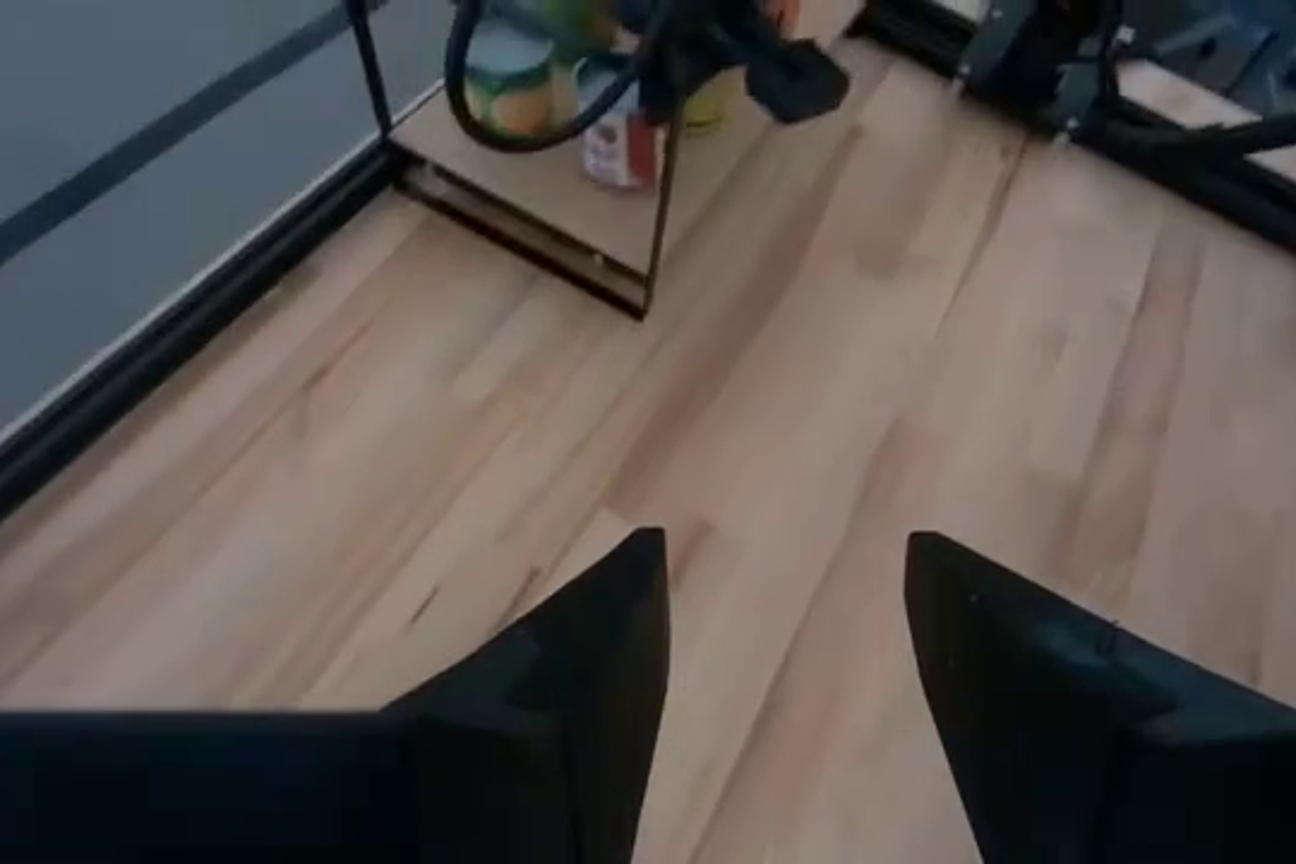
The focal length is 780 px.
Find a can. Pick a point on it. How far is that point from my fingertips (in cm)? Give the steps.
Where the fingertips would meet: at (801, 575), depth: about 11.0 cm
Can: at (510, 61), depth: about 47.7 cm
Forward = object depth - fingertip depth = 47.7 - 11.0 = 36.7 cm
Right of the fingertips: about -14.6 cm
Down from the fingertips: about -25.2 cm
Distance = sqrt(forward^2 + right^2 + down^2) = sqrt(36.7^2 + (-14.6)^2 + (-25.2)^2) = 46.9 cm
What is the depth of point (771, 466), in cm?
49.7
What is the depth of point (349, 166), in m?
0.519
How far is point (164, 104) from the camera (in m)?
1.622
